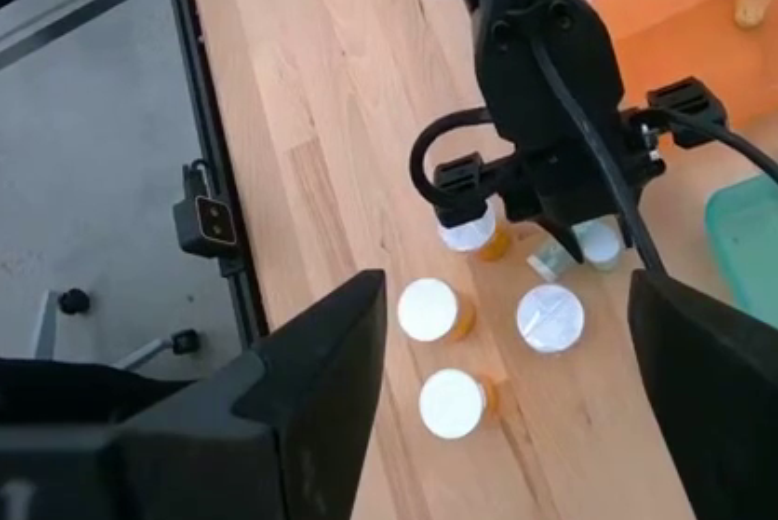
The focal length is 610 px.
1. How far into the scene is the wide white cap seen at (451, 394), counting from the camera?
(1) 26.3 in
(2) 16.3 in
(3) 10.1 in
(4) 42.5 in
(2) 16.3 in
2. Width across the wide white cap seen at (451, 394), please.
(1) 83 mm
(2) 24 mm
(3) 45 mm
(3) 45 mm
